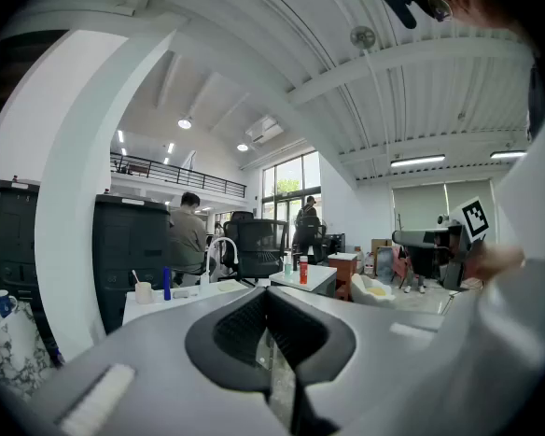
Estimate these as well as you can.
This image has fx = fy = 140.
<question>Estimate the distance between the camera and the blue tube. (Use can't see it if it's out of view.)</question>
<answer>57 centimeters</answer>
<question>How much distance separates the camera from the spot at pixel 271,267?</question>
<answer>137 centimeters</answer>
